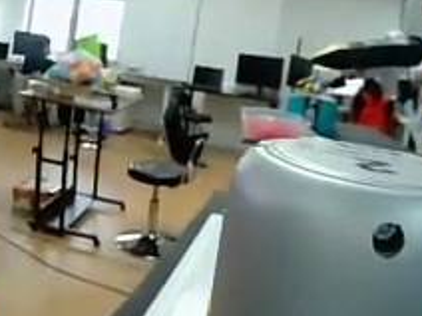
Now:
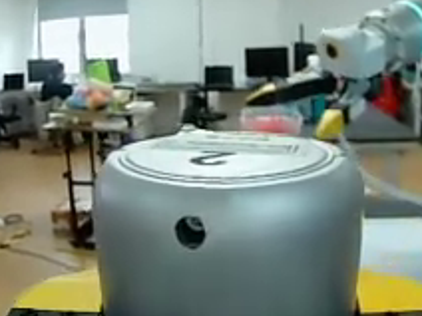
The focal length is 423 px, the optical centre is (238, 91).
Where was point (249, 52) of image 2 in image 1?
[243, 58]
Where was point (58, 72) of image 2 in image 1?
[44, 47]
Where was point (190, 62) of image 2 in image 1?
[179, 60]
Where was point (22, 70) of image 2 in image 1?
[8, 40]
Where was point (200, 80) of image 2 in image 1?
[187, 79]
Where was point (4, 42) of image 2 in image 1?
out of view
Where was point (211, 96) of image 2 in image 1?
[197, 96]
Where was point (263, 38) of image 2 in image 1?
[260, 47]
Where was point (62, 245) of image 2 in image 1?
[19, 225]
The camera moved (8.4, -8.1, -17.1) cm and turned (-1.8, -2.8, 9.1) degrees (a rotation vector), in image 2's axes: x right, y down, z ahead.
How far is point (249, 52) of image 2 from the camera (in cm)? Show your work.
In image 1: (243, 58)
Lens distortion: small
Corrected for the turn = (243, 58) rotated by (1.8, 2.8, -9.1) degrees = (257, 43)
Parallax in y = 43 - 52 = -9 px, too small to triangulate
Depth: about 458.4 cm
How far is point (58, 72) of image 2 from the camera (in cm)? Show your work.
In image 1: (44, 47)
Lens distortion: too large to triangulate
Depth: about 530.2 cm
